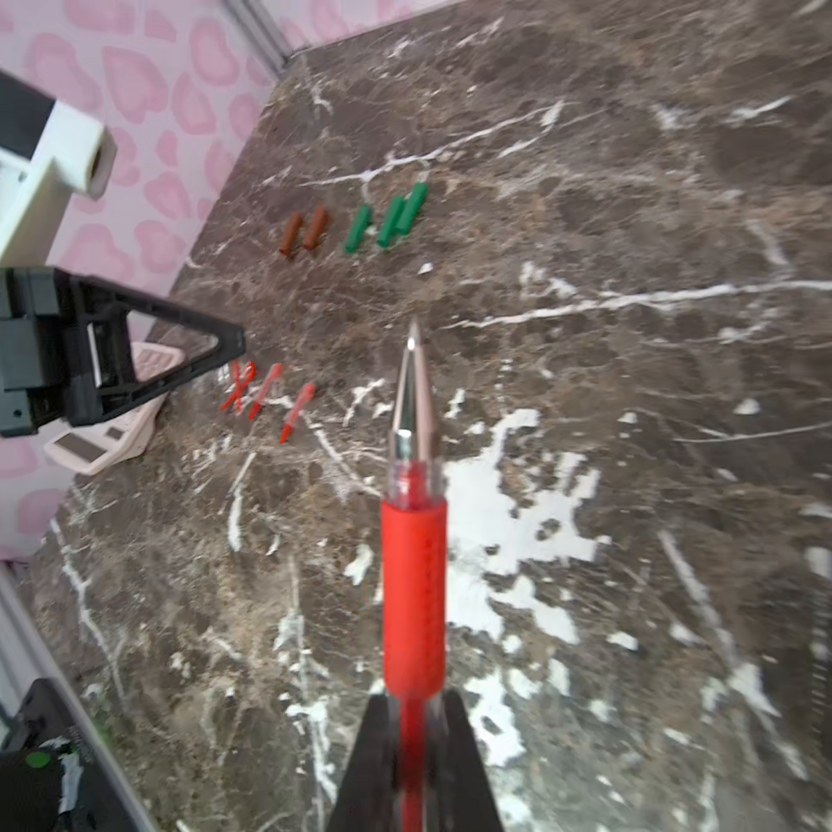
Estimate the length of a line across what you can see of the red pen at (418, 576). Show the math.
True span ≈ 1.0 cm
Endpoints: (383, 576), (445, 576)
Span in the image = 445 - 383 = 62 px
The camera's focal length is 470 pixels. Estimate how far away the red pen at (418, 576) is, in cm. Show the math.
Depth = focal length × true span / span in the image = 470 × 1.0 / 62 = 7.6 cm
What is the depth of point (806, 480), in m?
0.205
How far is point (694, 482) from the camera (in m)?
0.226
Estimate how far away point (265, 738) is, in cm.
29.7
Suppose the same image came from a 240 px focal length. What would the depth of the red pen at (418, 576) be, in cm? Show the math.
Depth = focal length × true span / span in the image = 240 × 1.0 / 62 = 3.9 cm
